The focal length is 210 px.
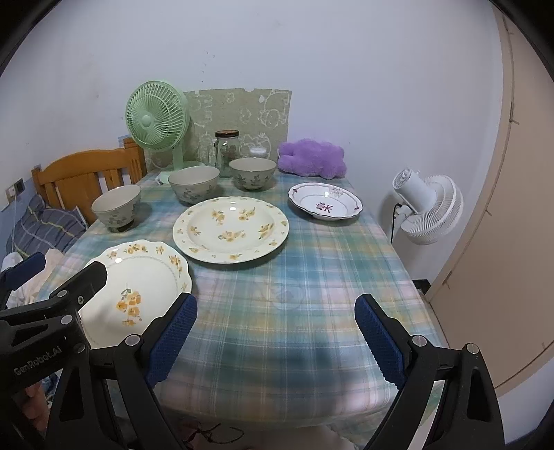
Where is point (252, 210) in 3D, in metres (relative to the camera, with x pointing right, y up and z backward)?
(-0.045, 0.052, -0.419)

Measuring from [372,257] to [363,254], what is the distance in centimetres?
1.8

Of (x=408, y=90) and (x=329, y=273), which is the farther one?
(x=408, y=90)

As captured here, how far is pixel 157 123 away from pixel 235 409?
0.59 m

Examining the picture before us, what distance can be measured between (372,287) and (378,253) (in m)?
0.09

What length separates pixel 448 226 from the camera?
0.51m

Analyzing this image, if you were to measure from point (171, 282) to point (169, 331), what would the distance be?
0.709 feet

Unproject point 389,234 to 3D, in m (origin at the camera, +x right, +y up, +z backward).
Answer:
(0.530, 0.012, -0.894)

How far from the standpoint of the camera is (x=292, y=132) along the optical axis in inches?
25.60

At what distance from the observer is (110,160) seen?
0.63 m

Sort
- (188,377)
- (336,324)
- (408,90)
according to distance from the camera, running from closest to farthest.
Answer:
(188,377)
(336,324)
(408,90)

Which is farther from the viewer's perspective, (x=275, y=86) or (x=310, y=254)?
(x=275, y=86)

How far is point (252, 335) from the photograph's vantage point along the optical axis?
0.758ft

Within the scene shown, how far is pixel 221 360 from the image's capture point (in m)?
0.20

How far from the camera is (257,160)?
562 mm

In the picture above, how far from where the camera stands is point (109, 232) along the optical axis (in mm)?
360

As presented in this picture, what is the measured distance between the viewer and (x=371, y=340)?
86mm

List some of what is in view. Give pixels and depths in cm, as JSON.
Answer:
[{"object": "round deep yellow-flower plate", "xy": [230, 228], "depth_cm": 39.3}, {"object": "white fan", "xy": [429, 208], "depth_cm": 57.4}, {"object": "plaid tablecloth", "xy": [312, 277], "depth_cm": 31.2}]
